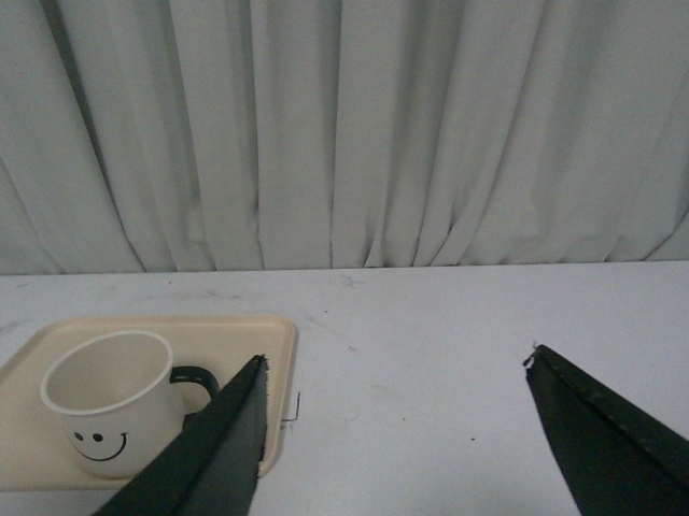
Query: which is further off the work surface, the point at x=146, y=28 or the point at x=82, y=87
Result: The point at x=146, y=28
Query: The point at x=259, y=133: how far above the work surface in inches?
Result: Approximately 8.4 in
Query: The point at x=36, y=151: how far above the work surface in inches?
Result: Approximately 7.6 in
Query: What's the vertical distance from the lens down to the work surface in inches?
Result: Approximately 13.3 in
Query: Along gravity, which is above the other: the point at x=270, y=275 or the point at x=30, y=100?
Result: The point at x=30, y=100
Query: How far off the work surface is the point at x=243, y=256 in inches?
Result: Approximately 1.1 in
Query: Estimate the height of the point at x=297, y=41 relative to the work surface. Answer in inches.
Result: Approximately 12.1 in
